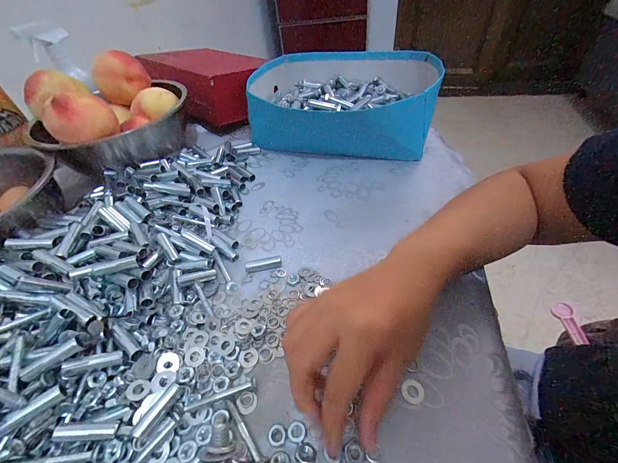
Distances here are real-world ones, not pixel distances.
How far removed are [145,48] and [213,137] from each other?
838 millimetres

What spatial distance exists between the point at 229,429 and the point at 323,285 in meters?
0.139

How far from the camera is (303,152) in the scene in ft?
1.529

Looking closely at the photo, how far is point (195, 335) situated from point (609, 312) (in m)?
1.357

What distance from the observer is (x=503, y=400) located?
208mm

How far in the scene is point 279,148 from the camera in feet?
1.547

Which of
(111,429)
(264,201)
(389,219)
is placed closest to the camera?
(111,429)

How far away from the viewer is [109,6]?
917 millimetres

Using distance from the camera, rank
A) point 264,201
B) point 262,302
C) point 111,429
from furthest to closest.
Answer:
point 264,201 → point 262,302 → point 111,429

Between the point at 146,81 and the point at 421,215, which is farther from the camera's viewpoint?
the point at 146,81

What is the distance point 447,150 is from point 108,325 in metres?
0.491

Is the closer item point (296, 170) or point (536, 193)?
point (536, 193)

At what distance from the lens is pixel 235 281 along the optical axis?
29.9 cm

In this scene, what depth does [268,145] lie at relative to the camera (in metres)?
0.475

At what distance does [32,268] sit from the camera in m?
0.260

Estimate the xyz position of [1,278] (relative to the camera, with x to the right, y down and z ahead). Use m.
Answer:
(-0.275, 0.042, 0.251)

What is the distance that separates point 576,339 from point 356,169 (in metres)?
0.514

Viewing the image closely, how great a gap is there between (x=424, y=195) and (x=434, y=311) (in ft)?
0.560

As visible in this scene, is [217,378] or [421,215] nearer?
[217,378]

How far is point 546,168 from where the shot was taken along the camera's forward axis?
28.9 cm

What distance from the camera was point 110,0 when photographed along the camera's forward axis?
0.890m

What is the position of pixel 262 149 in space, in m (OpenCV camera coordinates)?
(-0.080, -0.140, 0.480)

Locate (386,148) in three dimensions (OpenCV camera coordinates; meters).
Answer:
(0.118, -0.126, 0.425)
